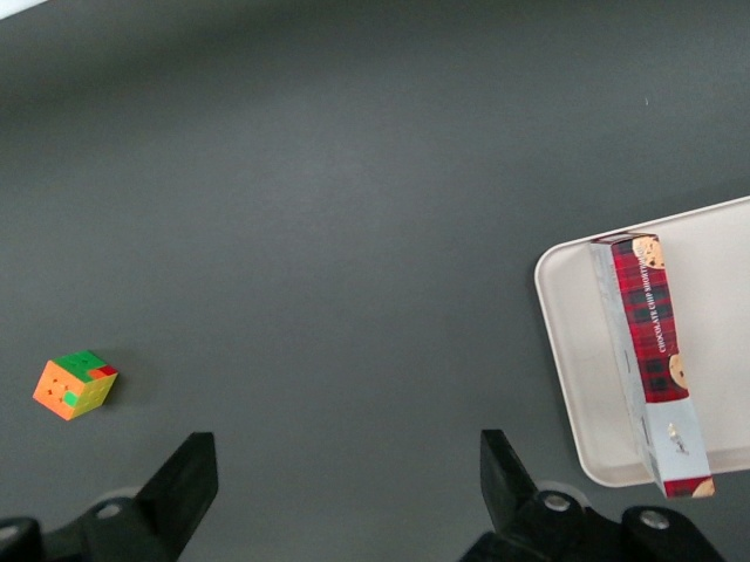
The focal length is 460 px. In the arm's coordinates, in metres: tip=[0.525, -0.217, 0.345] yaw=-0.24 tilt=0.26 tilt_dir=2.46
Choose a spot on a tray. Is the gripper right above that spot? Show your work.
Tray: pixel (717, 300)
Where the gripper would land: (439, 316)
Offset right in the image ≈ 0.269 m
Offset up in the image ≈ 0.020 m
Image right, in the arm's axes = (cos(yaw), sin(yaw)) = (cos(-0.24), sin(-0.24)) = (0.971, -0.238)
Image up, in the arm's axes = (-sin(yaw), cos(yaw)) = (0.238, 0.971)
Move = offset right × image right + offset up × image up = 0.269 × (0.971, -0.238) + 0.020 × (0.238, 0.971) = (0.266, -0.045) m
Goal = tip + move = (0.525, -0.217) + (0.266, -0.045) = (0.791, -0.262) m
Distance to move = √(0.266² + (-0.045)²) = 0.270 m
Lined up (within 0.02 m)? 0.270 ≥ 0.02, so no
